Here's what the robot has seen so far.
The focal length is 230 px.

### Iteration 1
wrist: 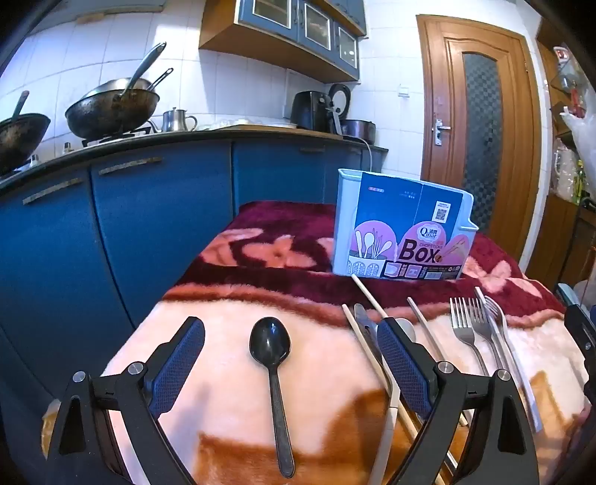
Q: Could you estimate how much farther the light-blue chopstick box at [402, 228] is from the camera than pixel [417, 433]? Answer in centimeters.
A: 13.2 centimetres.
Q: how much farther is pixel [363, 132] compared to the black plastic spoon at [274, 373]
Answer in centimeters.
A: 111.3 centimetres.

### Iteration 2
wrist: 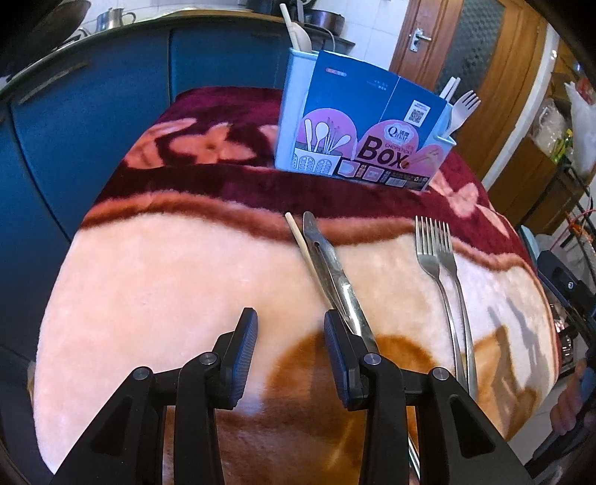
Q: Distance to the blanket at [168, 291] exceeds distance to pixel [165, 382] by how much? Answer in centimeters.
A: 5.6 centimetres.
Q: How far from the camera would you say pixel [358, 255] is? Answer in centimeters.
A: 15.8 centimetres.
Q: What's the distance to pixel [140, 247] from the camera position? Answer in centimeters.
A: 13.5 centimetres.
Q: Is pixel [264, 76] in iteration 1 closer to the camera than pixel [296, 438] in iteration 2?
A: Nope.

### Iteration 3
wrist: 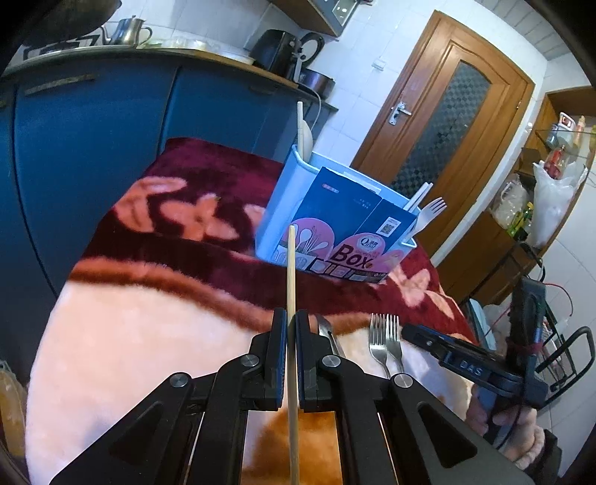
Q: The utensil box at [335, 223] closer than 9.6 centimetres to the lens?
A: Nope.
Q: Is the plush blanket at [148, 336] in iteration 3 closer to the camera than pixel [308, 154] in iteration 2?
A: Yep.
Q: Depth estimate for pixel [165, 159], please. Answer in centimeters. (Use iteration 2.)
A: 21.4 centimetres.
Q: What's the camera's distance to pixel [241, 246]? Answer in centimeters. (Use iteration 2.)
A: 14.8 centimetres.
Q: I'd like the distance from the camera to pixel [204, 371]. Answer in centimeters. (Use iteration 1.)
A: 14.0 centimetres.
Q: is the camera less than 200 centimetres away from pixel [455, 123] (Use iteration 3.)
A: Yep.
